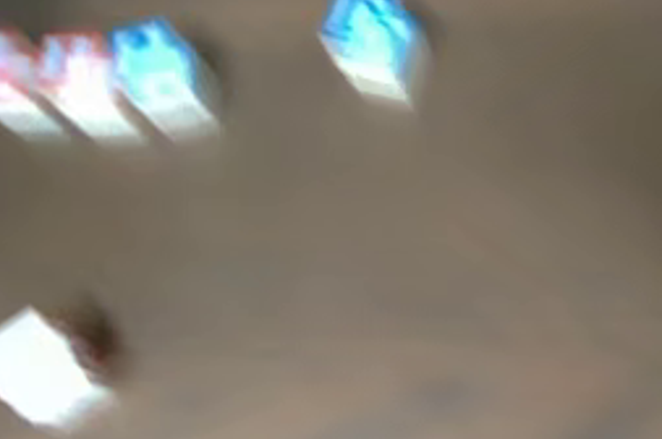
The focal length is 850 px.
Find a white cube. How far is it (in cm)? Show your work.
Location: (43, 380)
Endpoints: (3, 400), (79, 349)
Span in the image = sqrt((79 - 3)^2 + (400 - 349)^2) = 92 px
True span: about 4.0 cm
Depth = focal length * true span / span in the image = 850 * 4.0 / 92 = 37.0 cm
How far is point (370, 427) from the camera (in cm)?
36.5
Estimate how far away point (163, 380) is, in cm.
38.7
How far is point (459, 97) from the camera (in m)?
0.406
